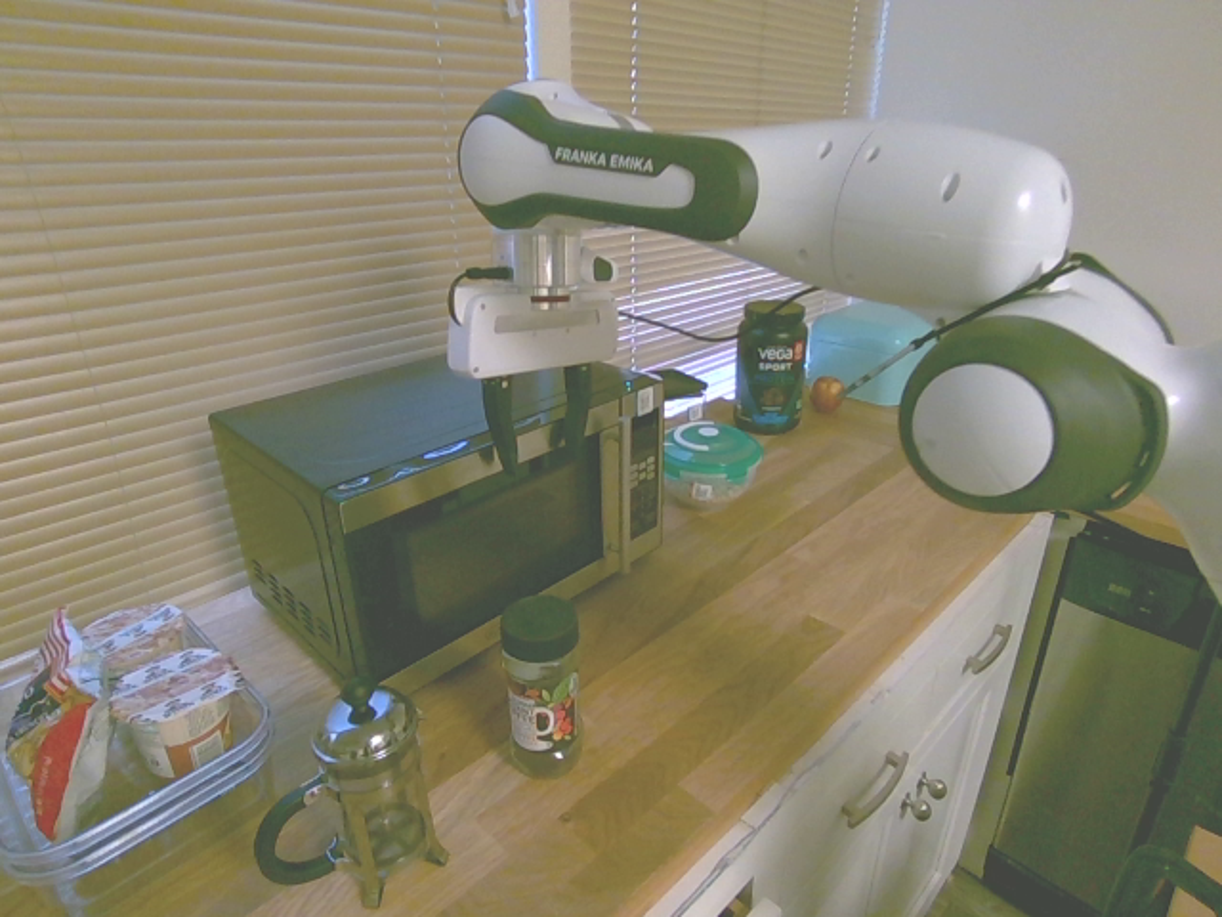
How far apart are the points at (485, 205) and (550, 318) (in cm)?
17.2
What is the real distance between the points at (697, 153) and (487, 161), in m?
0.168
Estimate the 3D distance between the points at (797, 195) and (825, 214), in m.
0.021
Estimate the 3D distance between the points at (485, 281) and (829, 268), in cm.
32.5
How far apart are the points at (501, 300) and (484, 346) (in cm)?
4.4
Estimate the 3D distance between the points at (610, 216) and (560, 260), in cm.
18.0
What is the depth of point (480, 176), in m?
0.565
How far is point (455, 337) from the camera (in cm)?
67.6
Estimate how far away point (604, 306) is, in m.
0.783
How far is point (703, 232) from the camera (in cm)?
48.6
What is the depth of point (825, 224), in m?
0.461
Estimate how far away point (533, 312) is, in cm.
71.8
